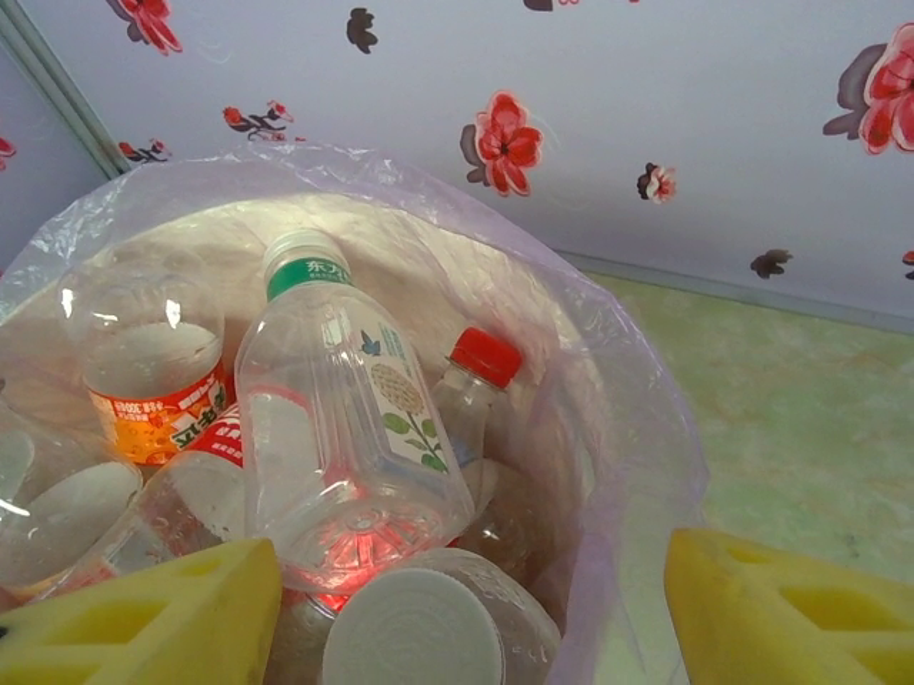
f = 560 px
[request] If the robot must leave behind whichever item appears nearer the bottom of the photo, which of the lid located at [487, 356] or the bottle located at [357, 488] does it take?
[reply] The lid
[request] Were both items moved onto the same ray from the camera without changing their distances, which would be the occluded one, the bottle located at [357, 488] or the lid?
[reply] The lid
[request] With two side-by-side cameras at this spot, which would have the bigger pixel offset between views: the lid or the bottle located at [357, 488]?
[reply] The bottle
